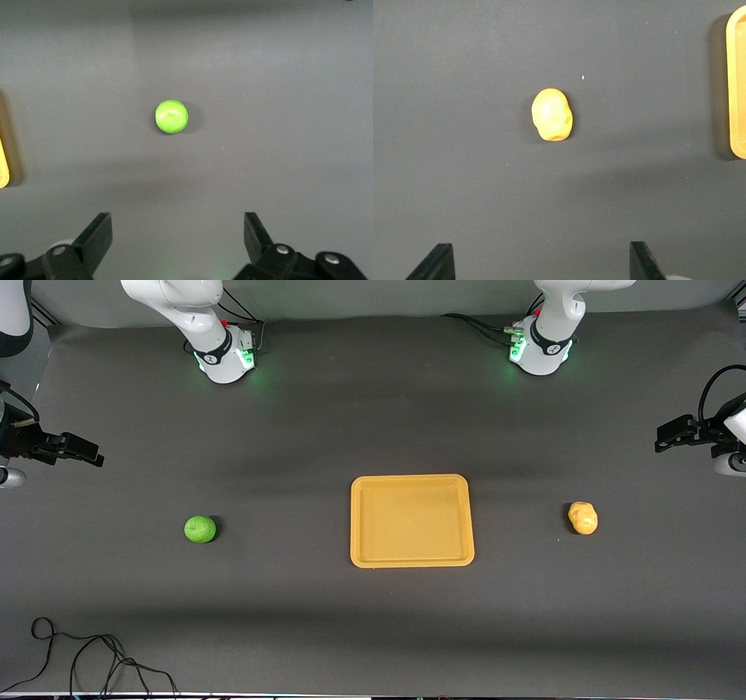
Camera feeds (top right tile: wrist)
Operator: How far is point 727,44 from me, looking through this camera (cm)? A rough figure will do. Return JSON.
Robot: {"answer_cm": 51}
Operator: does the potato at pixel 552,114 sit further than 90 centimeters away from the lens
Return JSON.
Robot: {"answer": false}
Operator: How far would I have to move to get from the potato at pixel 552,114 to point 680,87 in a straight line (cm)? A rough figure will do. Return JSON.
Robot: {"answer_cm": 24}
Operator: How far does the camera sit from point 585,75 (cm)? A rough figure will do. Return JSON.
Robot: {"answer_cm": 55}
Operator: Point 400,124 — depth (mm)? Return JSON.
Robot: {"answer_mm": 575}
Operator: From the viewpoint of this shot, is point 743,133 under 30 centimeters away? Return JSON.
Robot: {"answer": false}
